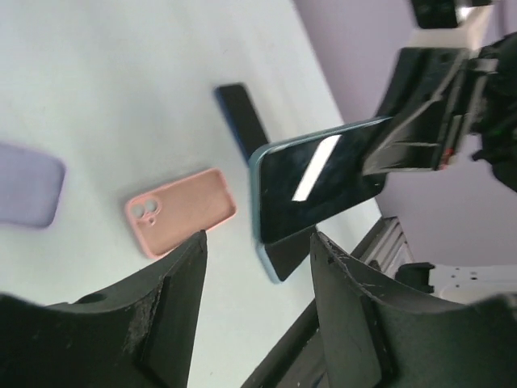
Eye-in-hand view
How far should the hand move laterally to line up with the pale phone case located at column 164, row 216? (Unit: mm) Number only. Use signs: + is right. -114
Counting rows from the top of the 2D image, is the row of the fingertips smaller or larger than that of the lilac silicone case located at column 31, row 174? larger
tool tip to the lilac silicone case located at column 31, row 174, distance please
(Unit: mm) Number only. 260
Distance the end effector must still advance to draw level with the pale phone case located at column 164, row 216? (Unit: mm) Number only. 143
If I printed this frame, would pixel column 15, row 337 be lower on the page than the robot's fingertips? yes
